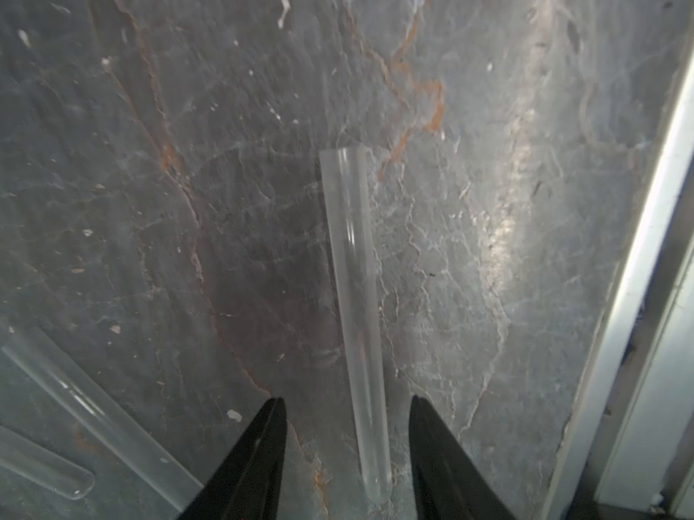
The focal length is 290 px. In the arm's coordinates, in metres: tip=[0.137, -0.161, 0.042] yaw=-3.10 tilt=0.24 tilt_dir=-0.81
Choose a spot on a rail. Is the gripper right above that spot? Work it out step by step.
Rail: pixel (667, 270)
Spot straight below the gripper: (357, 355)
Error right in the image ≈ 0.104 m
Error up in the image ≈ 0.041 m
Image right, in the arm's axes = (cos(yaw), sin(yaw)) = (cos(-3.10), sin(-3.10)) = (-0.999, -0.042)
Image up, in the arm's axes = (-sin(yaw), cos(yaw)) = (0.042, -0.999)
Move = error right · image right + error up · image up = 0.104 · (-0.999, -0.042) + 0.041 · (0.042, -0.999) = (-0.102, -0.045) m
New position = tip + move = (0.137, -0.161) + (-0.102, -0.045) = (0.035, -0.206) m
Distance to move = √((-0.102)² + (-0.045)²) = 0.111 m
Lined up (within 0.02 m)? 0.111 ≥ 0.02, so no
